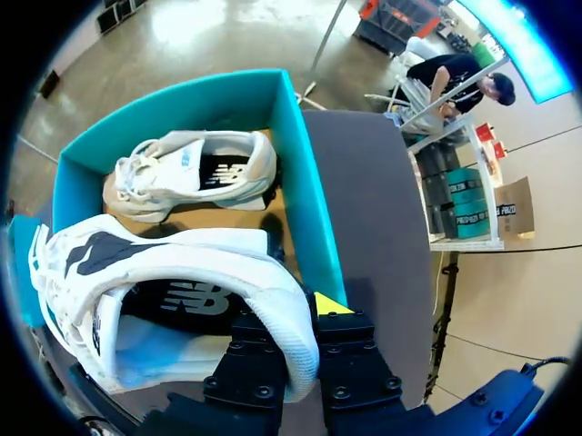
### Relative to the camera, is point x=275, y=93 farther off than point x=454, y=324?
No

### Work out which of point x=342, y=225 and point x=436, y=350 is closer to the camera.
Point x=342, y=225

### I need to know which of point x=405, y=317 and point x=272, y=231 is farther from the camera.
Point x=405, y=317

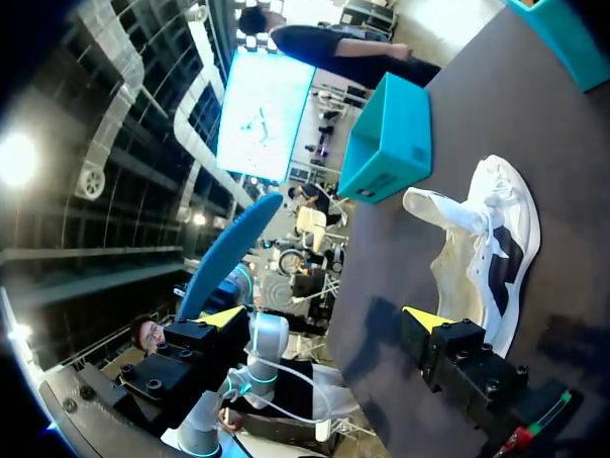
### Relative to the camera, is point x=264, y=104 farther off than point x=269, y=169?
No

### Work out which of point x=191, y=246 and point x=153, y=195 is closer to the camera.
Point x=153, y=195

### I need to know which of point x=450, y=235 and point x=302, y=338 is farther from the camera.
Point x=302, y=338

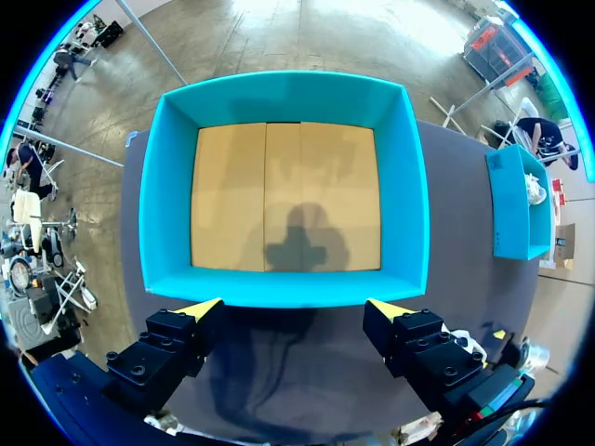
### Relative to the camera, is point x=291, y=365 farther off than point x=324, y=305?
Yes

### Work out which of point x=172, y=242 and point x=208, y=126 is closer to the camera.
Point x=172, y=242

